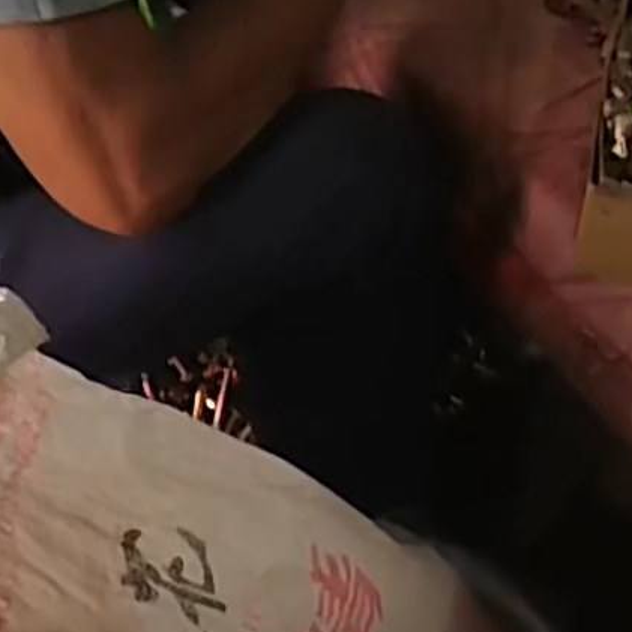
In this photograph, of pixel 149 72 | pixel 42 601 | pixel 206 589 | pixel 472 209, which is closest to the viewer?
pixel 42 601

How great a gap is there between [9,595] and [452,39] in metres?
0.47

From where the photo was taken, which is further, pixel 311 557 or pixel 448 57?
pixel 448 57

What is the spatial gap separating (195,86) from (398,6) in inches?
9.18

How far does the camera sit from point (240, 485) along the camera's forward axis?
1.479 feet

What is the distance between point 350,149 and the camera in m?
0.52

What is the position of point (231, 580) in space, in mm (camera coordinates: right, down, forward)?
(-38, 120, 407)

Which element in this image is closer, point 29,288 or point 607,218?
point 607,218

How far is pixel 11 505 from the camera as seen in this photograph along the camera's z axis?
34.7 cm

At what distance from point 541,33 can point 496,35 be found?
0.098 ft

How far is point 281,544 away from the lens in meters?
0.45

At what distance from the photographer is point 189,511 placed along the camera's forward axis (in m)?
0.41

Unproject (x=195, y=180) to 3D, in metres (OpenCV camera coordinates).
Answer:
(-0.064, -0.072, 0.498)

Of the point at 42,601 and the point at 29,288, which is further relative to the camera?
the point at 29,288

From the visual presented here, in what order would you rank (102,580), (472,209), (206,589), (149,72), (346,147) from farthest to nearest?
(472,209) > (346,147) > (149,72) > (206,589) > (102,580)

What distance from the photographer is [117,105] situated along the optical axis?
1.465 feet

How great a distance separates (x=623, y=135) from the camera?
18.56 inches

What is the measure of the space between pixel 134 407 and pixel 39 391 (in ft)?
0.19

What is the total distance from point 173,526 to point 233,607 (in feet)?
0.15

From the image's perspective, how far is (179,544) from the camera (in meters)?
0.40

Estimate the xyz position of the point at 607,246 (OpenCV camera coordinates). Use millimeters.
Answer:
(154, -36, 482)

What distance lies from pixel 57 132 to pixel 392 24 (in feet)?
0.95

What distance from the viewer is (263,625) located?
0.40m
